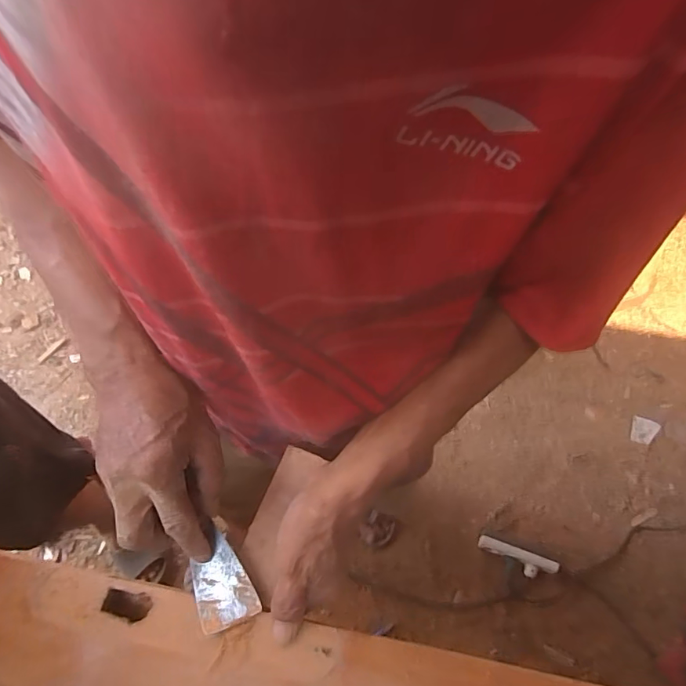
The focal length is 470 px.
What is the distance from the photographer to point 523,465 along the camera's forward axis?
1215 mm

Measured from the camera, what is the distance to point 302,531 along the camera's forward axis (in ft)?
1.109

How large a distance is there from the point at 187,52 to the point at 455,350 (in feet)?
0.806

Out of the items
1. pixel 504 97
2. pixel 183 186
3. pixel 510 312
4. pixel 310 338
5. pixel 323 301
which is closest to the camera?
pixel 504 97

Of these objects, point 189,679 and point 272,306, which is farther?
point 189,679

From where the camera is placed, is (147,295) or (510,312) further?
(510,312)

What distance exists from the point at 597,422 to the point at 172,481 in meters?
1.246

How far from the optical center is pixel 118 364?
1.182 ft

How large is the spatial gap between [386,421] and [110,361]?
21.4cm

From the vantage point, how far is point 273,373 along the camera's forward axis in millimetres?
311

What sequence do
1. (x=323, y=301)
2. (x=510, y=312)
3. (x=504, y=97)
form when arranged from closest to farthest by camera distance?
(x=504, y=97)
(x=323, y=301)
(x=510, y=312)

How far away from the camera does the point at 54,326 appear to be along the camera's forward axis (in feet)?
5.027

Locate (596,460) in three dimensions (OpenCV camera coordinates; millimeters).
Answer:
(682, 319, 1200)

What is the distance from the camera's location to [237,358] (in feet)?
1.089

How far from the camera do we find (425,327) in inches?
12.09

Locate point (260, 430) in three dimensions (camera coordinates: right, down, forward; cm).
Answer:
(-7.6, 8.5, 43.9)

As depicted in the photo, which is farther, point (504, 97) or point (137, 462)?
point (137, 462)

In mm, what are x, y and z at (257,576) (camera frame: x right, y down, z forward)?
(-70, 194, 372)

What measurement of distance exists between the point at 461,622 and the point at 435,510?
0.275m

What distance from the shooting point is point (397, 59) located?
160 mm

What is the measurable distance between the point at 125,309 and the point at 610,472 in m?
1.251

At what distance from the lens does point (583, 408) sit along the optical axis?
4.189 feet

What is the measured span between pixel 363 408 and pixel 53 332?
147.9 centimetres
